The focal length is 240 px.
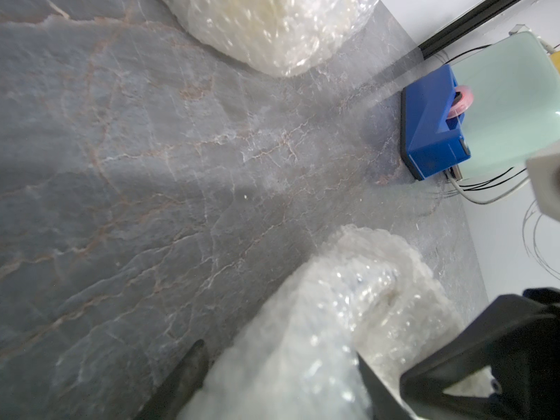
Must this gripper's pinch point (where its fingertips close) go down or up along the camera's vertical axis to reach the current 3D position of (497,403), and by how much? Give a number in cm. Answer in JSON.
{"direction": "down", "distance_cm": 3.6}

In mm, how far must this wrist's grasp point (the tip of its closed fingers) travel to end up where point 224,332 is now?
27

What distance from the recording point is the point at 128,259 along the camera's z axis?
89 millimetres

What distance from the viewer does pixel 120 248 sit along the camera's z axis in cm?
8.8

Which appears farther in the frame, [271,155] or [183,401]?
[271,155]

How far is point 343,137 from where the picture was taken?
0.229 meters

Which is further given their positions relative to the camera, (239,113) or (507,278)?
(507,278)

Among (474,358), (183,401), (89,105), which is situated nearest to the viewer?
(183,401)

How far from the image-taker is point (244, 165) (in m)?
0.138

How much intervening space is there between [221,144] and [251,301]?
0.081 m

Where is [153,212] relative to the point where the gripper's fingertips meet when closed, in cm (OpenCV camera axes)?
(-5.0, -5.0, 0.4)

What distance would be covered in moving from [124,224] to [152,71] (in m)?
0.071

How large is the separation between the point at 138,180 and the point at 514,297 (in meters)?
0.195

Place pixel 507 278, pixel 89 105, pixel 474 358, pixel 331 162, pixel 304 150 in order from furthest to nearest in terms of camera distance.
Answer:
pixel 507 278 > pixel 331 162 > pixel 304 150 > pixel 474 358 > pixel 89 105

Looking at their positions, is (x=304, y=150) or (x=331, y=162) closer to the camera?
(x=304, y=150)

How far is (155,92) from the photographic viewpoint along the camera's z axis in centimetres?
11.0

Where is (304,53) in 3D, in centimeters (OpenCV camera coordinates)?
(1.1, -6.6, 10.7)

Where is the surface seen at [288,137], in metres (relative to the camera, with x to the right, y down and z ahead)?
(0.006, -0.049, 0.171)

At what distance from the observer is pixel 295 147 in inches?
6.90

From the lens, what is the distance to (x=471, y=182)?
50.5cm

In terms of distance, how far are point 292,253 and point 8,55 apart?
0.147m

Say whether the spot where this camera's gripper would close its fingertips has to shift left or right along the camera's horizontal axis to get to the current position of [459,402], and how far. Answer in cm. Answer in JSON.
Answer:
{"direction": "right", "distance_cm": 9.2}

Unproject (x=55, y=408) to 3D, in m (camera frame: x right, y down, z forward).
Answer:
(-0.069, 0.057, 0.069)

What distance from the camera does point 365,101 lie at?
11.13 inches

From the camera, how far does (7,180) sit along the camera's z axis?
0.071 m

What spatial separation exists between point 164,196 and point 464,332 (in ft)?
0.531

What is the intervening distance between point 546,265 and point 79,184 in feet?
2.428
